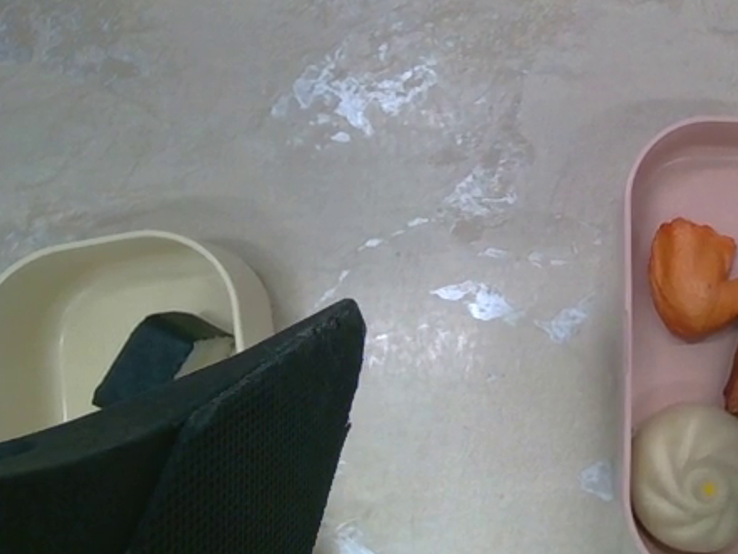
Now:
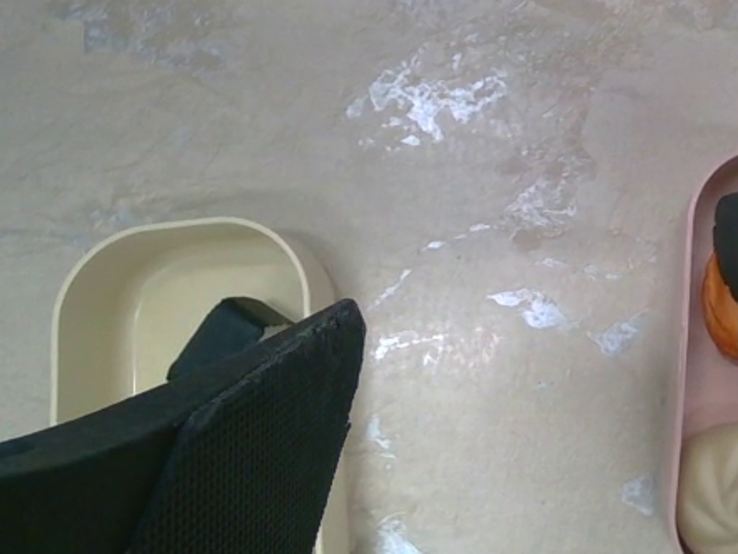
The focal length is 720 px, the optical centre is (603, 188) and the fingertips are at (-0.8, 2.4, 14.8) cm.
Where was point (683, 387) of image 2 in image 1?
[631, 368]
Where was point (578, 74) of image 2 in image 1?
[510, 57]
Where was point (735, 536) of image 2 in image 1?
[692, 516]
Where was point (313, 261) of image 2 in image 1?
[244, 269]
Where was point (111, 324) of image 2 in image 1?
[33, 351]
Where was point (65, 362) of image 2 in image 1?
out of view
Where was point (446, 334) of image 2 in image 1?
[390, 333]
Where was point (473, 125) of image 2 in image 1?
[404, 117]
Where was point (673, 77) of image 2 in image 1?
[608, 54]
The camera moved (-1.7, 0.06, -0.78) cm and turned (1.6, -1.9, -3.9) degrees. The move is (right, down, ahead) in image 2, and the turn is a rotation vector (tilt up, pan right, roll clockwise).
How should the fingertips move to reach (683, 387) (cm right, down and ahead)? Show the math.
Match in image 1: (631, 368)
Lens distortion: small
Corrected for the turn = (631, 368) rotated by (-1.6, 1.9, 3.9) degrees = (642, 392)
Shift in x = 642 - 683 = -41 px
Pixels from centre = 642 - 603 = 39 px
Depth = (focal length · move right - pixels from centre · move ahead) / shift = (720 · (-1.7) - 39 · (-0.78)) / (-41) = (-1224 - (-30.42)) / (-41) = -1193.58 / (-41) = 29.1 cm
Right of the camera = (x - centre x) · depth / focal length = (683 - 603) · 29.1 / 720 = 3.2 cm
Down from the camera = (y - centre y) · depth / focal length = (387 - 188) · 29.1 / 720 = 8.0 cm
From the fingertips = (right, down, depth) - fingertips = (3.2, 8.0, 29.1) - (-0.8, 2.4, 14.8) = (4.0, 5.6, 14.3) cm
If I closed now, would that point be between the fingertips? no
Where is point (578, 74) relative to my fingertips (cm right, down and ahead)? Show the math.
Match in image 1: (510, 57)
Lens distortion: small
Corrected for the turn = (510, 57) rotated by (-1.6, 1.9, 3.9) degrees = (543, 73)
Shift in x = 543 - 578 = -35 px
Pixels from centre = 543 - 603 = -60 px
Depth = (focal length · move right - pixels from centre · move ahead) / shift = (720 · (-1.7) - (-60) · (-0.78)) / (-35) = (-1224 - 46.8) / (-35) = -1270.8 / (-35) = 36.3 cm
Right of the camera = (x - centre x) · depth / focal length = (578 - 603) · 36.3 / 720 = -1.3 cm
Down from the camera = (y - centre y) · depth / focal length = (74 - 188) · 36.3 / 720 = -5.7 cm
From the fingertips = (right, down, depth) - fingertips = (-1.3, -5.7, 36.3) - (-0.8, 2.4, 14.8) = (-0.5, -8.1, 21.5) cm
If I closed now, would that point be between the fingertips? no
